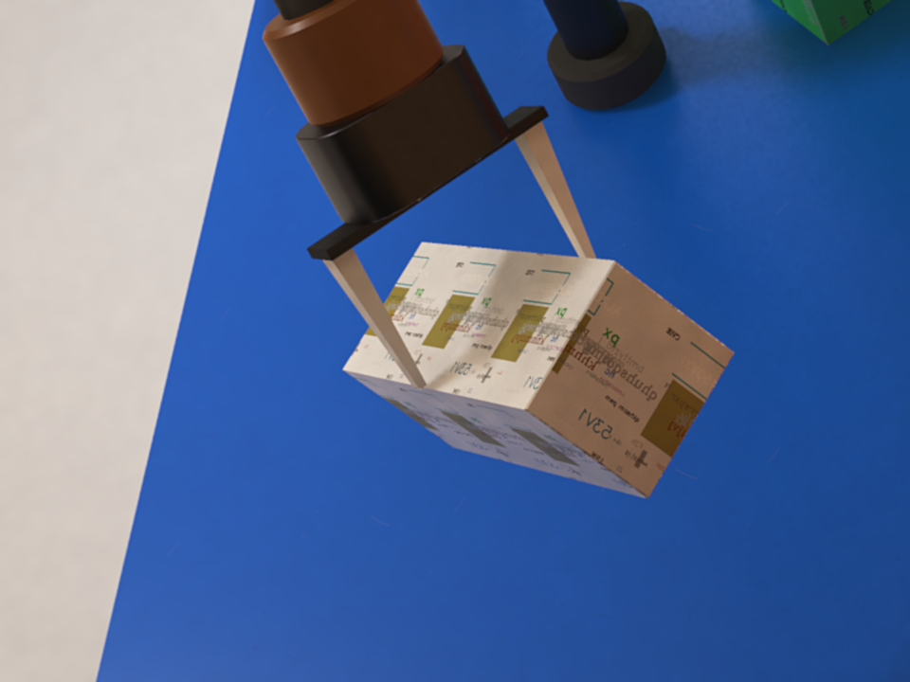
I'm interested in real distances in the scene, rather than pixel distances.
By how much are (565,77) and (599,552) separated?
381 millimetres

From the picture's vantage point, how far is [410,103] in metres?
1.143

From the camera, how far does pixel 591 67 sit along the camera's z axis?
1.703 metres

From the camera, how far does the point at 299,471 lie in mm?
1616

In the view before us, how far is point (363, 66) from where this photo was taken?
112.9cm

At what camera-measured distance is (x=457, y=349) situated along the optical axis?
46.75 inches

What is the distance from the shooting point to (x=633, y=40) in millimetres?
1705

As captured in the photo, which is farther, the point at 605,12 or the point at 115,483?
the point at 115,483

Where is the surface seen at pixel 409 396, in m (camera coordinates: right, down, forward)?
(-0.022, 0.027, 1.241)

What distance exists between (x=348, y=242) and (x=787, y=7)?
641 mm

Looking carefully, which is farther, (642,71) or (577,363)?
(642,71)

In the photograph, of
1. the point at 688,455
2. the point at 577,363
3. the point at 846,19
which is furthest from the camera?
the point at 846,19

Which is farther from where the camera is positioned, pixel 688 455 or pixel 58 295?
pixel 58 295

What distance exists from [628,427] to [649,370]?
1.05 inches

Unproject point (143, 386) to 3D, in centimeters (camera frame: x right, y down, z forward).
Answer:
(-36.2, 5.3, 296.0)

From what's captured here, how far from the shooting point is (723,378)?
152.8 cm

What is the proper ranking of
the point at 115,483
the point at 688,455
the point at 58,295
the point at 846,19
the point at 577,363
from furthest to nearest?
the point at 58,295
the point at 115,483
the point at 846,19
the point at 688,455
the point at 577,363

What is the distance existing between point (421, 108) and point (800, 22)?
2.028ft

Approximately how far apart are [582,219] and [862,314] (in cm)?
22.5

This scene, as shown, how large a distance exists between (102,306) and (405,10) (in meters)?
1.989

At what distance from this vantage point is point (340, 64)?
112.9 centimetres

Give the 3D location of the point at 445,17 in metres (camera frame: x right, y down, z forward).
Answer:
(-0.007, -0.236, 1.857)

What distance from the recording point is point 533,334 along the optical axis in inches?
44.60
